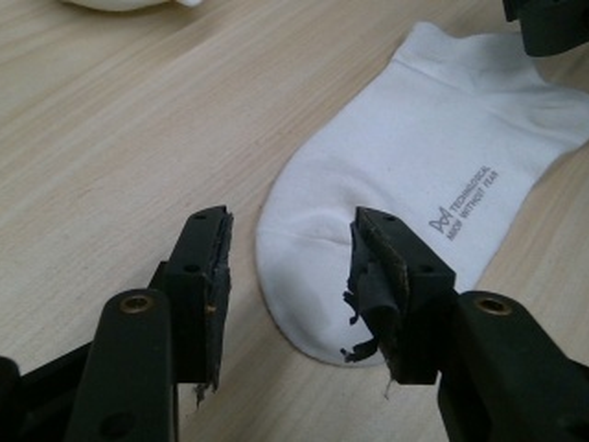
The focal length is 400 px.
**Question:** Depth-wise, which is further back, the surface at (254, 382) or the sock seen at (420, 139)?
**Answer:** The sock seen at (420, 139).

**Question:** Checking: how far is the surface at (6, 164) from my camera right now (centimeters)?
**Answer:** Roughly 13.0 centimeters.

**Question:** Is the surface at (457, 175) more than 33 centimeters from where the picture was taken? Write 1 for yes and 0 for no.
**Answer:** 0

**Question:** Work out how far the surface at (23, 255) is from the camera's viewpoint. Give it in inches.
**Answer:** Roughly 4.6 inches.

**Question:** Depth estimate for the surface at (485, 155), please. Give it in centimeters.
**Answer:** Roughly 17.9 centimeters.

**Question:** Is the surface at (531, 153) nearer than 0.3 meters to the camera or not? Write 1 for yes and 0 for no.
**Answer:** 1

